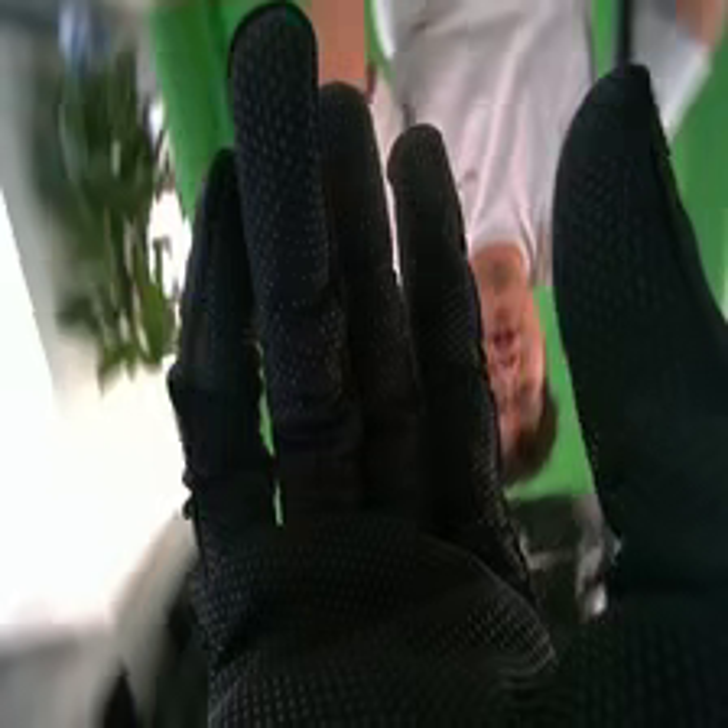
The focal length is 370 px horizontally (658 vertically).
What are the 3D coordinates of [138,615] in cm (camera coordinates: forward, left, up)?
(271.1, 171.4, -106.6)

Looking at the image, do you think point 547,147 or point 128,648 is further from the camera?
point 128,648

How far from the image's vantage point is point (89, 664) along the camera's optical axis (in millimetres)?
2423

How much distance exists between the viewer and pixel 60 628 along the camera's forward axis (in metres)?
2.350

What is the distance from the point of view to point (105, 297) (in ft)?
8.135

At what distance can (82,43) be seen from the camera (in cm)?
221.1

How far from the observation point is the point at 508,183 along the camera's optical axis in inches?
28.65

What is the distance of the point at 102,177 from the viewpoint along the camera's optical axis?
232.5 cm

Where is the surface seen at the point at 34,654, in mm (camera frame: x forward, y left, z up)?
(2261, 2070, -1023)

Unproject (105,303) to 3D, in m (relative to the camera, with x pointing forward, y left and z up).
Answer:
(2.487, 1.795, 0.222)

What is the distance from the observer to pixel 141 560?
278.4cm

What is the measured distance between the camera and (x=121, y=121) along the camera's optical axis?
233.0 centimetres

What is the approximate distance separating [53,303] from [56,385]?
284 millimetres

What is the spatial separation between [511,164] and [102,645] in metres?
3.025

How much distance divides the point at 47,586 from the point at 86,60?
186.7 centimetres

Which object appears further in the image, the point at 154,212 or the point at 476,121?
the point at 154,212

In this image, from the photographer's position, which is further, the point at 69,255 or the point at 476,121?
the point at 69,255

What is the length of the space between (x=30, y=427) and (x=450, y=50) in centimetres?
268.9

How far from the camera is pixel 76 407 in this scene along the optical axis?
233.6 cm

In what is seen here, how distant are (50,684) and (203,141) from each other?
2342mm

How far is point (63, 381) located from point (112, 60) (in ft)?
3.848
